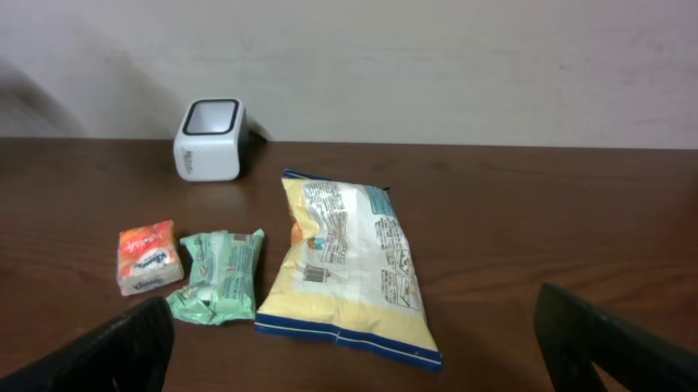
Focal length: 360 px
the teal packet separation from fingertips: 214 millimeters
